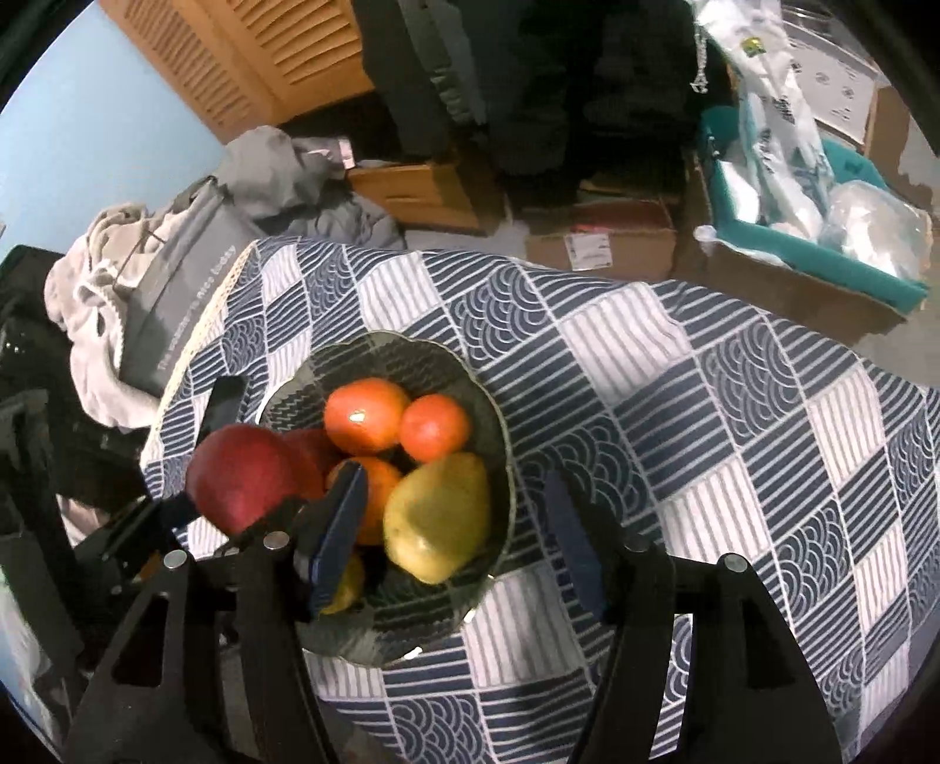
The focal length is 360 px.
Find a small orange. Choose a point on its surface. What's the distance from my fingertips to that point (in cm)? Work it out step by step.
Where the fingertips would meet: at (457, 480), depth: about 12.9 cm
Small orange: at (435, 425), depth: about 22.4 cm
Forward = object depth - fingertip depth = 22.4 - 12.9 = 9.5 cm
Right of the fingertips: about -1.3 cm
Down from the fingertips: about -0.8 cm
Total distance = sqrt(forward^2 + right^2 + down^2) = sqrt(9.5^2 + (-1.3)^2 + (-0.8)^2) = 9.6 cm
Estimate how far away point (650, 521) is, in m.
0.175
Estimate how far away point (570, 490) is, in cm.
9.4
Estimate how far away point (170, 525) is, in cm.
14.3
